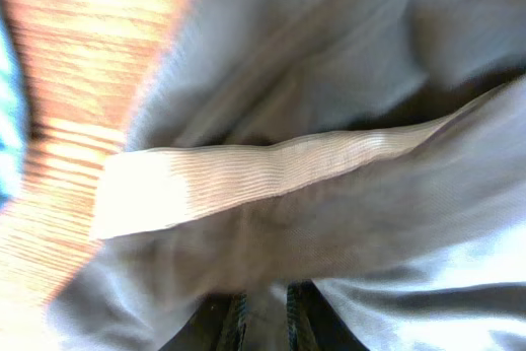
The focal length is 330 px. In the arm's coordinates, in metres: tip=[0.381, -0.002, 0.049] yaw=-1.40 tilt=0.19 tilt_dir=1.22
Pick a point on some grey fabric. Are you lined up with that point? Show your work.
Grey fabric: at (440, 238)
Where the gripper would land: (287, 199)
Gap right in the image ≈ 0.067 m
Gap up in the image ≈ -0.014 m
Image right, in the arm's axes = (cos(yaw), sin(yaw)) = (cos(-1.40), sin(-1.40)) = (0.170, -0.985)
Image up, in the arm's axes = (-sin(yaw), cos(yaw)) = (0.985, 0.170)
Move = gap right × image right + gap up × image up = 0.067 × (0.170, -0.985) + (-0.014) × (0.985, 0.170) = (-0.002, -0.068) m
Goal = tip + move = (0.381, -0.002) + (-0.002, -0.068) = (0.379, -0.070) m
Length of the move = √((-0.002)² + (-0.068)²) = 0.068 m
Lined up (within 0.02 m)? 0.068 ≥ 0.02, so no
